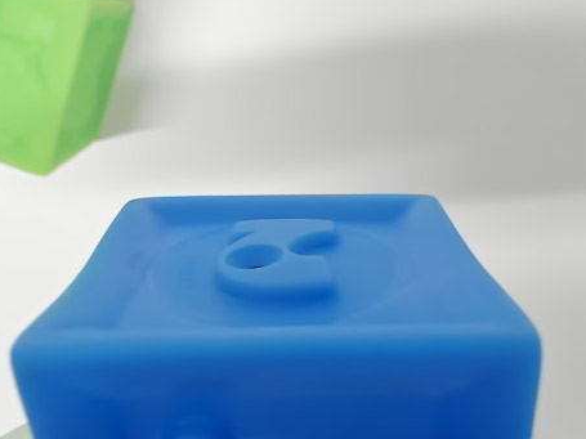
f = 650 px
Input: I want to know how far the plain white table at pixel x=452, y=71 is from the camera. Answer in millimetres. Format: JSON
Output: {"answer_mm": 236}
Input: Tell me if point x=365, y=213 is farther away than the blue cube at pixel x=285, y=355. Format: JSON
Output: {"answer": true}
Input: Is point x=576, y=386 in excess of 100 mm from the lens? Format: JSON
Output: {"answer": true}
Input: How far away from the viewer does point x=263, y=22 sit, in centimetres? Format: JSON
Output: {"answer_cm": 23.1}
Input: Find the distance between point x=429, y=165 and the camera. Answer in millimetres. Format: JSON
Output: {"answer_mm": 247}
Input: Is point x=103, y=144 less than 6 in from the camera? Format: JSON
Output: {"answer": false}
